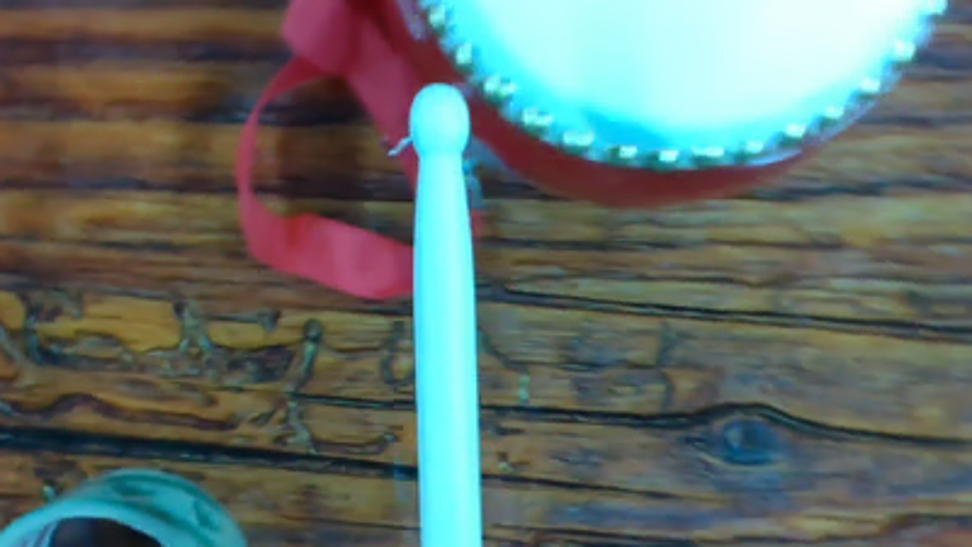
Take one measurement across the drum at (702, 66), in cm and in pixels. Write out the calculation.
True size ≈ 14.5 cm
Edges: (416, 66), (905, 66)
Apparent size = 905 - 416 = 489 px
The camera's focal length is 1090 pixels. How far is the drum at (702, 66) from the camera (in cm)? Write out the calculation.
Distance from the camera = focal length · true size / apparent size = 1090 · 14.5 / 489 = 32.3 cm
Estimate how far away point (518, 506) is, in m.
0.443
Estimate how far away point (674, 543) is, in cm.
44.5
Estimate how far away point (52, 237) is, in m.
0.429
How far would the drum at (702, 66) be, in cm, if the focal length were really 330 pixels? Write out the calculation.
Distance from the camera = focal length · true size / apparent size = 330 · 14.5 / 489 = 9.8 cm
